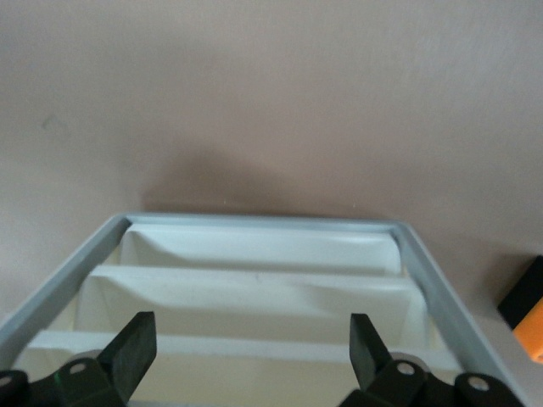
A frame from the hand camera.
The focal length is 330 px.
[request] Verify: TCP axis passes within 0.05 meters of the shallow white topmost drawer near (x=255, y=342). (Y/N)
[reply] Y
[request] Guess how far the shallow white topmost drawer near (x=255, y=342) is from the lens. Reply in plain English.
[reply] The range from the camera to the shallow white topmost drawer near (x=255, y=342) is 0.192 meters.
